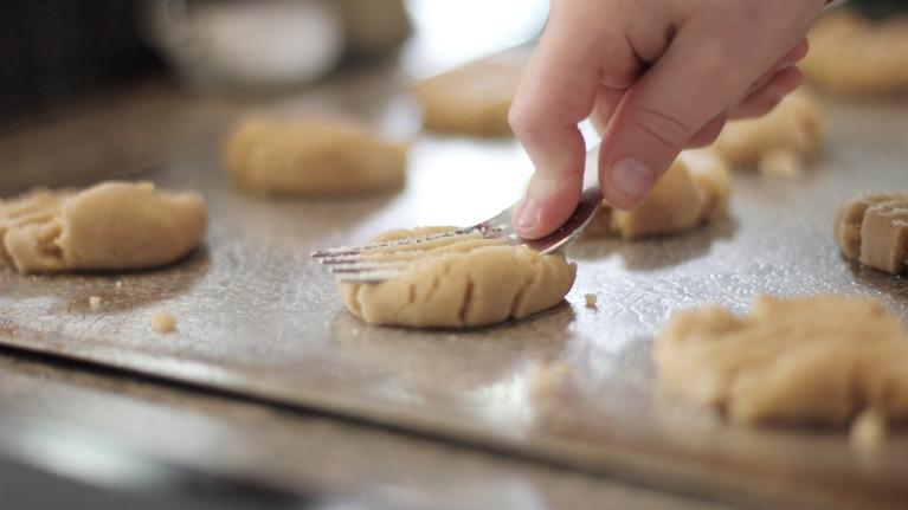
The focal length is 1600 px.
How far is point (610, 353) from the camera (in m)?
0.367
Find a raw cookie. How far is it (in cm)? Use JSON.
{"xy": [461, 284], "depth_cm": 37.8}
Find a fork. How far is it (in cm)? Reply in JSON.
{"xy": [490, 227], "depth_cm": 41.7}
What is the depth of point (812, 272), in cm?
42.6
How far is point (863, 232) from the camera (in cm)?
42.2
